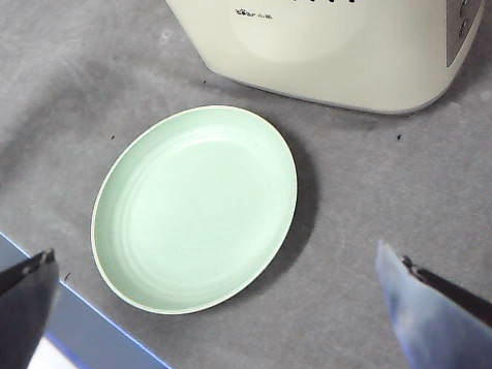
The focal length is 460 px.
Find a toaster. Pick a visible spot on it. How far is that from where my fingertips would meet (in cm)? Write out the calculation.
Where the fingertips would meet: at (222, 262), depth ~ 13.4 cm
Toaster: at (351, 23), depth ~ 30.4 cm
Forward = object depth - fingertip depth = 30.4 - 13.4 = 17.0 cm
Right of the fingertips ~ 8.4 cm
Down from the fingertips ~ -12.3 cm
Total distance = sqrt(forward**2 + right**2 + down**2) = sqrt(17.0**2 + 8.4**2 + (-12.3)**2) = 22.6 cm
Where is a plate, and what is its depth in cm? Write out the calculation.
Pixel: (195, 207)
Edges: (114, 290), (274, 129)
Size in pixels = sqrt((274 - 114)**2 + (290 - 129)**2) = 227 px
Real size ~ 19.5 cm
Depth = focal length * real size / size in pixels = 460 * 19.5 / 227 = 39.5 cm
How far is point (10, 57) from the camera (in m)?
0.666
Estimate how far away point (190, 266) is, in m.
0.395
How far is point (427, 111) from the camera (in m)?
0.386
